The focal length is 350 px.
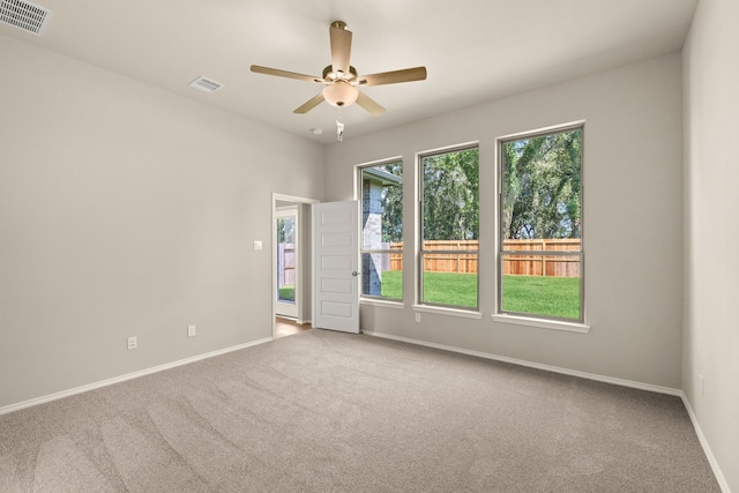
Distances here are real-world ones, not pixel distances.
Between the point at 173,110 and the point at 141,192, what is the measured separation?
99 cm

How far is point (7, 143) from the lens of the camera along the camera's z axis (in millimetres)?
2715

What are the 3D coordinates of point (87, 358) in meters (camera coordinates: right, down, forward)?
(-2.54, 1.01, 3.11)

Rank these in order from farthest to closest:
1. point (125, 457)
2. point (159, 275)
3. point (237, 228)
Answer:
point (237, 228) → point (159, 275) → point (125, 457)

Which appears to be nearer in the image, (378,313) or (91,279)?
(91,279)

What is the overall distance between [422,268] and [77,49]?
4.13 m

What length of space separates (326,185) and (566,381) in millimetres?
4178

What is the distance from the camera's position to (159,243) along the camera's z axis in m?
3.63

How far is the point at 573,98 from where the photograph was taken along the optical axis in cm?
342

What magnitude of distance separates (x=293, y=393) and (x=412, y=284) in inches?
86.4

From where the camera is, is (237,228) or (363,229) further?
(363,229)

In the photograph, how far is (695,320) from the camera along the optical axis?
2.53 meters

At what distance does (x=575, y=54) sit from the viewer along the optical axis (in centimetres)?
299

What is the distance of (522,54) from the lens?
3000 mm

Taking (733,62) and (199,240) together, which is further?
(199,240)

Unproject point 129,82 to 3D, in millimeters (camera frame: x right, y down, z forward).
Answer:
(-2359, -1614, 3402)

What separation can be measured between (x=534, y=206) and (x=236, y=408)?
3510 millimetres

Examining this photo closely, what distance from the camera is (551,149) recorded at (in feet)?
12.1

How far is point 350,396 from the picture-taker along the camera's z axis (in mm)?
2959

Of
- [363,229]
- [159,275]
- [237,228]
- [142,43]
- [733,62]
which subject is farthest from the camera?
[363,229]

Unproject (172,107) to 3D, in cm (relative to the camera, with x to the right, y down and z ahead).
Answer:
(-213, -150, 374)

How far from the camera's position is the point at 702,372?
7.57 ft

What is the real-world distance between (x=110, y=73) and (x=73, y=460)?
3227 millimetres
